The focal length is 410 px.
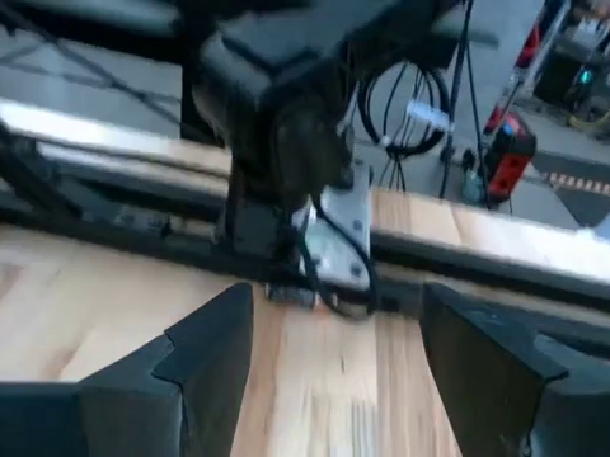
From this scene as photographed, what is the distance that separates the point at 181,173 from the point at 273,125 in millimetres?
170

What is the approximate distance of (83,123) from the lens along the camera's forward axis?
405 mm

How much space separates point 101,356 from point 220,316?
18.0 centimetres

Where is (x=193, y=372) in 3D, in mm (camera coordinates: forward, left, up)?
(64, 17, -23)

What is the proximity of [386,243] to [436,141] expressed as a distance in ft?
2.705

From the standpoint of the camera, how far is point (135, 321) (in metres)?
0.247

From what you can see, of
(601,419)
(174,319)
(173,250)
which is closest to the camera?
(601,419)

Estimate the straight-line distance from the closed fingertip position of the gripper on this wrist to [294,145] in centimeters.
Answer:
13.0

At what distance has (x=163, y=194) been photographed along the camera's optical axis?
31.4 cm

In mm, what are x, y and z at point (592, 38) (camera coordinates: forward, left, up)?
(3874, -2687, 1777)

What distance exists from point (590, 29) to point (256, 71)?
4.884m

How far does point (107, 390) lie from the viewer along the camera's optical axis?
1.68 inches

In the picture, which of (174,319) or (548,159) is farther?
(548,159)

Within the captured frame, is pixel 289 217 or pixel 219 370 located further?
pixel 289 217

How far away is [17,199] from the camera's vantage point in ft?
0.940

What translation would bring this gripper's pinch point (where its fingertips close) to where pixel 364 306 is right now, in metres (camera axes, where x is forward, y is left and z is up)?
(0.184, -0.034, -0.037)

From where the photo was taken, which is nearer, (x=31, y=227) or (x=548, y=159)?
(x=31, y=227)

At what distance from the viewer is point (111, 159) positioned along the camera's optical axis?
1.166 ft

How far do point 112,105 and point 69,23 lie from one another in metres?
1.870

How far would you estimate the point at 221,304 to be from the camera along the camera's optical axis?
9.0cm

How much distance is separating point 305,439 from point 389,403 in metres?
0.056

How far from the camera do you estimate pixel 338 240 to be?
30.6 centimetres

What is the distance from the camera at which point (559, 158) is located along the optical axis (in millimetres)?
3102

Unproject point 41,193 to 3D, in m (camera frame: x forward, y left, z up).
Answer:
(0.271, 0.177, 0.024)

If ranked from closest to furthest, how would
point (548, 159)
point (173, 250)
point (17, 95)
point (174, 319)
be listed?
point (174, 319) → point (173, 250) → point (17, 95) → point (548, 159)

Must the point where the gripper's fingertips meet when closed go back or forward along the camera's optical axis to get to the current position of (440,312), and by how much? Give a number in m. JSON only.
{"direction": "back", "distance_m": 0.018}

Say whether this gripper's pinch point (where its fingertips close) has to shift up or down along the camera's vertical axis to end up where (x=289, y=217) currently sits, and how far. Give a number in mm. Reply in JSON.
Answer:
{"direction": "up", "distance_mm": 26}
